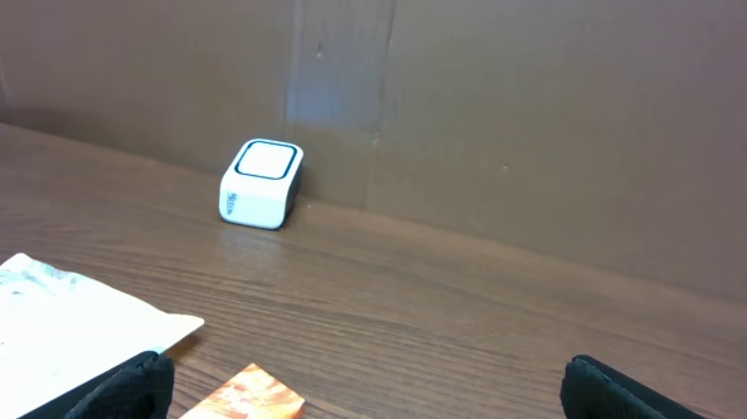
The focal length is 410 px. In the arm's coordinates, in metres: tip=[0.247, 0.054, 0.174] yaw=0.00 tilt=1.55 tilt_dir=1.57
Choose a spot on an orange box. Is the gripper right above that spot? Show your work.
Orange box: at (248, 415)
Spot straight below the gripper: below the image
Offset right in the image ≈ -0.055 m
Offset up in the image ≈ 0.110 m
Image right, in the arm's axes = (cos(yaw), sin(yaw)) = (cos(0.00), sin(0.00)) = (1.000, 0.000)
Image up, in the arm's axes = (-sin(yaw), cos(yaw)) = (0.000, 1.000)
Move = offset right × image right + offset up × image up = -0.055 × (1.000, 0.000) + 0.110 × (0.000, 1.000) = (-0.055, 0.110) m
Target = tip + move = (0.247, 0.054) + (-0.055, 0.110) = (0.192, 0.164) m
Length of the move = √((-0.055)² + 0.110²) = 0.123 m
Lined up (within 0.02 m)? 0.123 ≥ 0.02, so no
